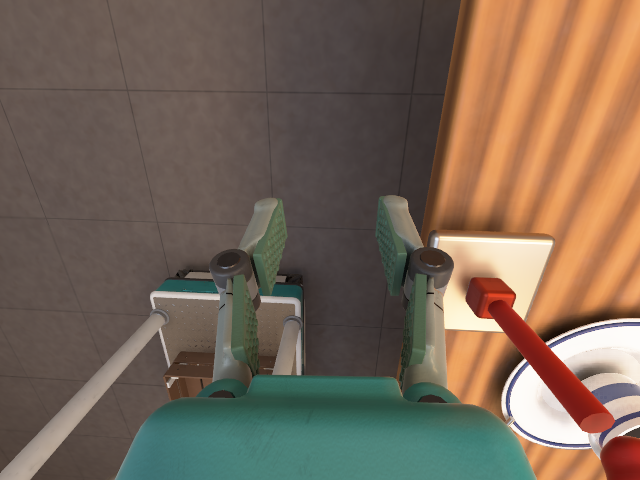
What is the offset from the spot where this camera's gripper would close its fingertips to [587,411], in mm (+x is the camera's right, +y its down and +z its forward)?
(163, 112, 39)

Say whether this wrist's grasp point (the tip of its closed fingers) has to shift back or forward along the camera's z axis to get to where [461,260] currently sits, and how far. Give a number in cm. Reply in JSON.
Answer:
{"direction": "forward", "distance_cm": 16.6}

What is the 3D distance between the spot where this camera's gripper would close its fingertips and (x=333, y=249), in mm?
1060

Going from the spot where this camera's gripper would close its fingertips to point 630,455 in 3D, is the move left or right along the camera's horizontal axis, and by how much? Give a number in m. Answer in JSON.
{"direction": "right", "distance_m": 0.158}

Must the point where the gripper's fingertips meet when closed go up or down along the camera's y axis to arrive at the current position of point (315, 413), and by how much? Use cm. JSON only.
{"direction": "down", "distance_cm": 3.6}

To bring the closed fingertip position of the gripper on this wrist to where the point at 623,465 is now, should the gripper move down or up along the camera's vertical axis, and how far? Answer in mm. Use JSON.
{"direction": "down", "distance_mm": 123}

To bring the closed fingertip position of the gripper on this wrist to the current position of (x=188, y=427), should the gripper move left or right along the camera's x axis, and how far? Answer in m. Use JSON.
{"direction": "left", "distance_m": 0.028}

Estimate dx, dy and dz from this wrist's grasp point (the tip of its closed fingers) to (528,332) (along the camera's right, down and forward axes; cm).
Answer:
(17.2, 8.3, 10.0)

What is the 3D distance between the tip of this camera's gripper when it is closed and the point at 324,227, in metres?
1.02

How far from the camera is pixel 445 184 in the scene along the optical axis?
12.88 inches

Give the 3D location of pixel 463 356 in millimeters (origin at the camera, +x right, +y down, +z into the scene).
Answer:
(219, 178, 426)

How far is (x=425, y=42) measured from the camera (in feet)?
2.92

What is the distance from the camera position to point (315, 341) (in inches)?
55.10

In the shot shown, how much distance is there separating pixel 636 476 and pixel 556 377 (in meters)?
0.06

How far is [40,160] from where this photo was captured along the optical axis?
1113 mm

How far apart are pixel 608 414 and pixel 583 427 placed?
0.054 feet

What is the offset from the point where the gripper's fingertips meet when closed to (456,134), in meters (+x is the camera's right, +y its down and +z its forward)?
(0.145, -0.112, 0.169)

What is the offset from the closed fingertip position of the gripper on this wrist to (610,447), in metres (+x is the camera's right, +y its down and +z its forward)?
(0.156, 0.119, 0.018)

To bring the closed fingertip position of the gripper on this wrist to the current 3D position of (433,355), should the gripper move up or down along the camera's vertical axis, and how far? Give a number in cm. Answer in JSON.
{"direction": "down", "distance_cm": 3.6}
